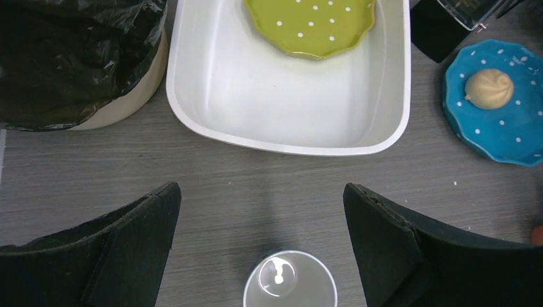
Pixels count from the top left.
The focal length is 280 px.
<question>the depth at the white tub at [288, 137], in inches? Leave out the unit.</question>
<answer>14.7</answer>
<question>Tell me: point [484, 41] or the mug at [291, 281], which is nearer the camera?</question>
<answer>mug at [291, 281]</answer>
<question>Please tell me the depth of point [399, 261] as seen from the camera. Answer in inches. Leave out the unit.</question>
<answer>3.5</answer>
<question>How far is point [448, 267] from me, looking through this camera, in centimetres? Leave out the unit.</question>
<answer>6.6</answer>
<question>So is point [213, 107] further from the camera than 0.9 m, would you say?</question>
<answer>no</answer>
